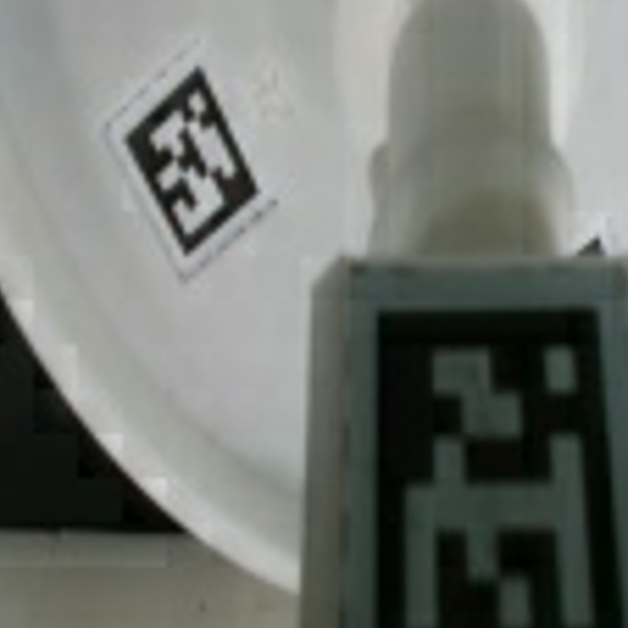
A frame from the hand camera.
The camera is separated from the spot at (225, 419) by 21.8 centimetres.
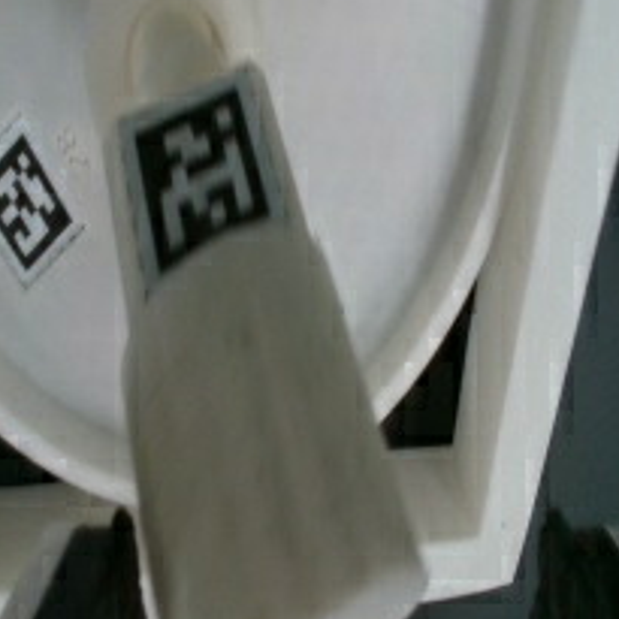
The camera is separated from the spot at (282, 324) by 7.8 centimetres.
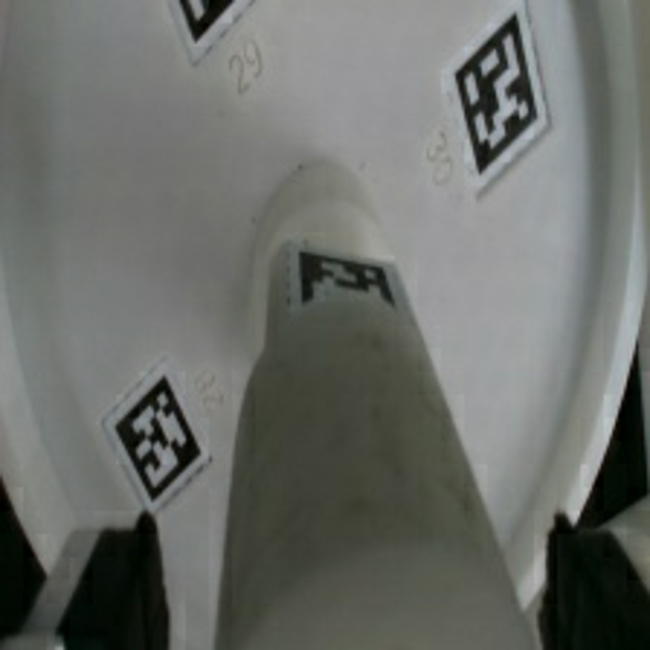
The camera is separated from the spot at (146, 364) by 14.8 centimetres.
